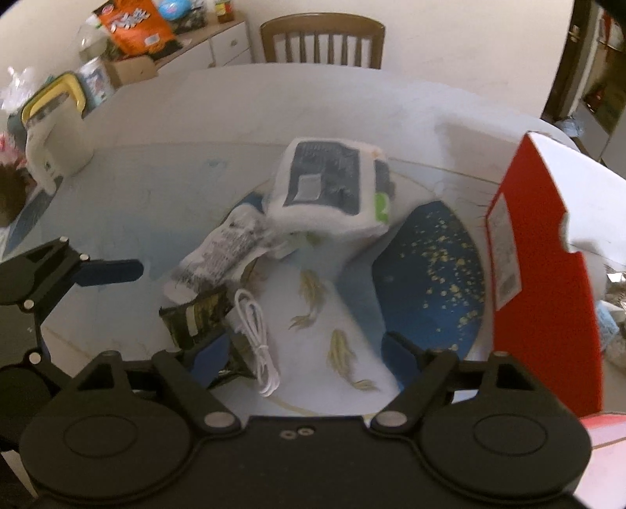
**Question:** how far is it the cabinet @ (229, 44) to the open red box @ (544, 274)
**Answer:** 867 millimeters

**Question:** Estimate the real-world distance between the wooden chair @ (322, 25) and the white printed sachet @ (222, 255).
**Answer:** 950 millimeters

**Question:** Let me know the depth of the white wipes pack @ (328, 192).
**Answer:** 207 millimeters

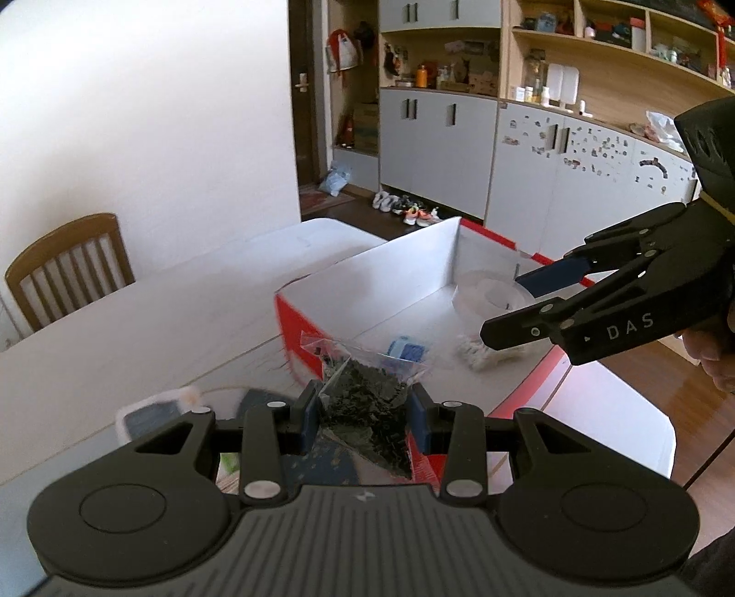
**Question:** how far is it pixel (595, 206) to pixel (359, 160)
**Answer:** 1929 millimeters

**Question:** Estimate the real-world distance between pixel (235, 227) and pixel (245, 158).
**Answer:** 268 millimeters

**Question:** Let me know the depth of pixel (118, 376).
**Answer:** 342 millimeters

